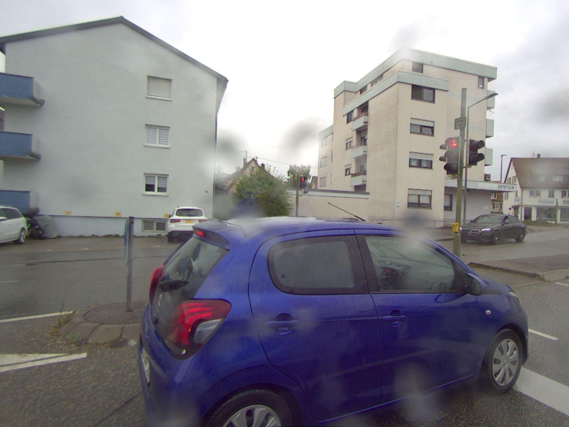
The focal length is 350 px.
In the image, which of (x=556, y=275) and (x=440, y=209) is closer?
(x=556, y=275)

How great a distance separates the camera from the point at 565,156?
66.9 meters

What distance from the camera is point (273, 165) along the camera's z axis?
19382mm

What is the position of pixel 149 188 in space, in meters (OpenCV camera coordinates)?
(-8.62, -1.55, 23.16)

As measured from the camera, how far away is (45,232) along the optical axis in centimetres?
1815

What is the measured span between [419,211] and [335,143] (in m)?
14.8

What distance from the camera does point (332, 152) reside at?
41305 millimetres

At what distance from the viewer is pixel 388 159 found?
29.4m

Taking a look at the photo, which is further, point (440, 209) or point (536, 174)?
point (536, 174)

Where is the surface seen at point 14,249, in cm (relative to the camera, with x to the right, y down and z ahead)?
(-855, 110, 1174)

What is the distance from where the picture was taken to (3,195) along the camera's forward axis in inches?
686

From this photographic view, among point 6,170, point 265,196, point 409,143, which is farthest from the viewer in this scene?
point 409,143

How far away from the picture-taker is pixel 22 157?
733 inches

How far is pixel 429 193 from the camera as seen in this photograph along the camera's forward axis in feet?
97.3

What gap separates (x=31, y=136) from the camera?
18.2 meters

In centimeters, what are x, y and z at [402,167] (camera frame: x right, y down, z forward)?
(993, -374, 2891)

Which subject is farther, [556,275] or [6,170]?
[6,170]

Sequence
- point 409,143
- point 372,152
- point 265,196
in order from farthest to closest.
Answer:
point 372,152 → point 409,143 → point 265,196

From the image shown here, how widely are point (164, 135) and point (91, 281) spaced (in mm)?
8617

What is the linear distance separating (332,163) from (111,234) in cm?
2730

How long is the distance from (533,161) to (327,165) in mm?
48905

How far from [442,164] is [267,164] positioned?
1265 cm

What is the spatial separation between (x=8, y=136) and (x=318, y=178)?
1504 inches
